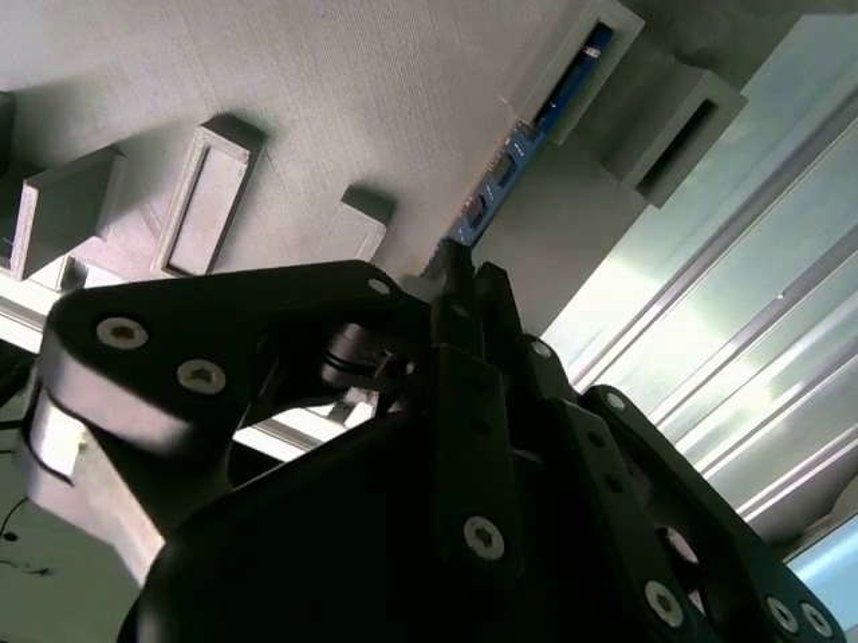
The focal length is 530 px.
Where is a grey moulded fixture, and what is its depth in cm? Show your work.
Position in the image: (224, 150)
Edges: (176, 188), (234, 211)
Size in pixels = √((234 − 176)² + (211 − 188)²) = 62 px
True size ≈ 1.9 cm
Distance = focal length × true size / size in pixels = 530 × 1.9 / 62 = 16.2 cm
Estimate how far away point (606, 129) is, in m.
0.16
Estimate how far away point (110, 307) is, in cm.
7.8
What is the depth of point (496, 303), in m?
0.14
